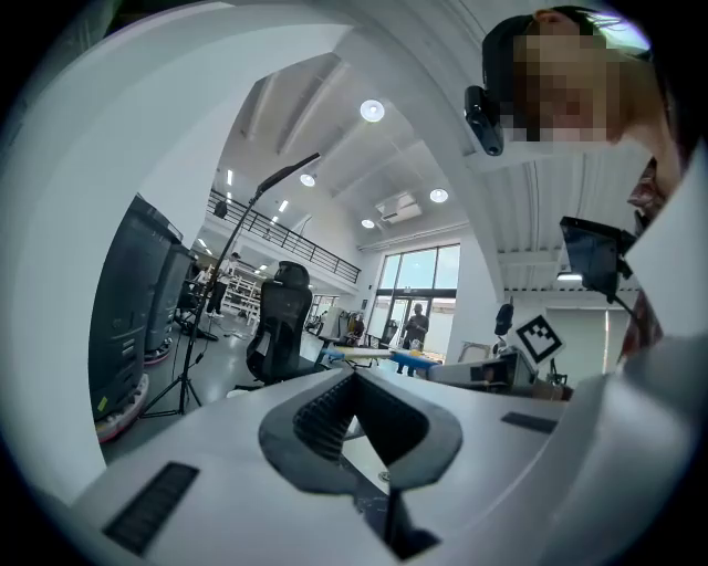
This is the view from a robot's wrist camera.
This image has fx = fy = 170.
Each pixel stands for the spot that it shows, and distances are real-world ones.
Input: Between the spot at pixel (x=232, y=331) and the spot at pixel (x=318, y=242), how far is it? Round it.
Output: 465 cm.
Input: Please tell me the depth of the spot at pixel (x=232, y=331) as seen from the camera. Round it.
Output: 299 cm.
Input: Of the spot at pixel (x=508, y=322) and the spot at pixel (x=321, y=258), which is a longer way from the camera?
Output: The spot at pixel (x=321, y=258).
